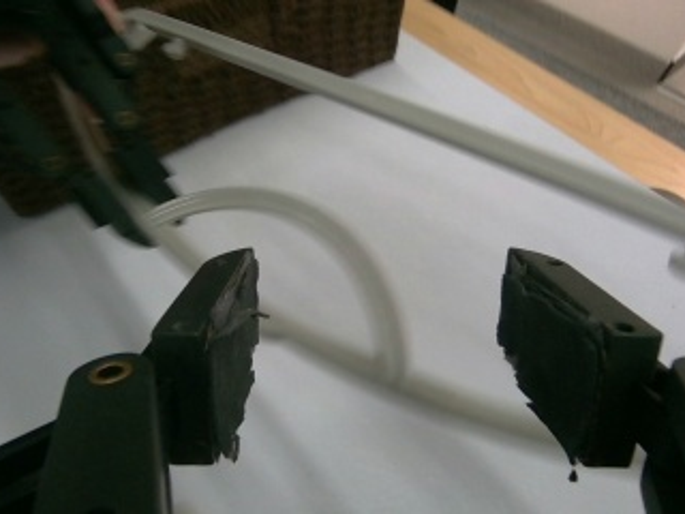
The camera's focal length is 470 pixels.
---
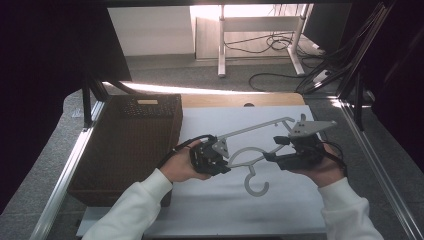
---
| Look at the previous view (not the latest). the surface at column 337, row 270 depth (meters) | 0.335 |
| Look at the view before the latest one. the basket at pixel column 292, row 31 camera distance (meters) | 0.381 |
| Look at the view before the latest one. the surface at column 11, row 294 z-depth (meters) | 0.313 |
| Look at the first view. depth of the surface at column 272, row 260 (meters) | 0.337 |
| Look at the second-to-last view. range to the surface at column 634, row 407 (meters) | 0.071 |
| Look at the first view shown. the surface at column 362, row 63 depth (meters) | 0.451 |
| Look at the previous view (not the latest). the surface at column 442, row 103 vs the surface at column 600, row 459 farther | surface at column 442, row 103 |
